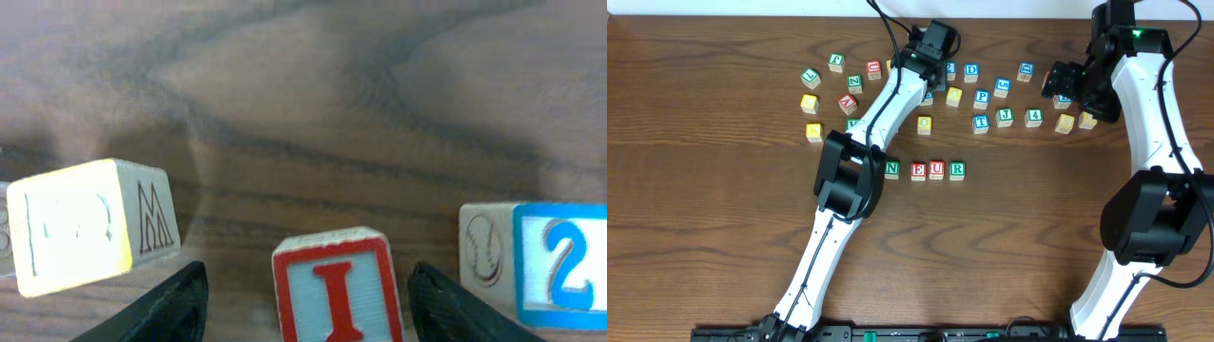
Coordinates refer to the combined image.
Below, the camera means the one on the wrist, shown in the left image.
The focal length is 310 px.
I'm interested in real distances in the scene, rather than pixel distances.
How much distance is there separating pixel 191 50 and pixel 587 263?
0.138 metres

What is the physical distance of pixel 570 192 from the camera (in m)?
0.107

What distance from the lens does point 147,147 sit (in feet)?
0.367

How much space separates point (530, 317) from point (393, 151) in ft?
0.199

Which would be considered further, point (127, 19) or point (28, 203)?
point (127, 19)

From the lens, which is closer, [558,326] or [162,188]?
[558,326]

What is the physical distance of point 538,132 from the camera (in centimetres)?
11.0

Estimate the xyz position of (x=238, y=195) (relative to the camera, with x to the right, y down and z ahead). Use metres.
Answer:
(-0.024, 0.008, 0.109)

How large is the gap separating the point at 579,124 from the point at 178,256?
151 millimetres

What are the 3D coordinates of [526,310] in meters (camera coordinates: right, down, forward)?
(0.054, 0.034, 0.075)

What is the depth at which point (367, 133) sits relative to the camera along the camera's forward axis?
11.1 cm

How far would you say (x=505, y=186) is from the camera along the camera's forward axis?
108mm

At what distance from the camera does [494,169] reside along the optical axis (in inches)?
4.28

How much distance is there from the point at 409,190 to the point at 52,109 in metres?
0.135

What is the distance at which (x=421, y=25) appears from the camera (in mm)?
116

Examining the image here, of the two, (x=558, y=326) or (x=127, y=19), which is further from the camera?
(x=127, y=19)

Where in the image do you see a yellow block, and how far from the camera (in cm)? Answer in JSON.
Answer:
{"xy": [80, 223], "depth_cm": 7.9}

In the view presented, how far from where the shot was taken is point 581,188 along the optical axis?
0.108 metres
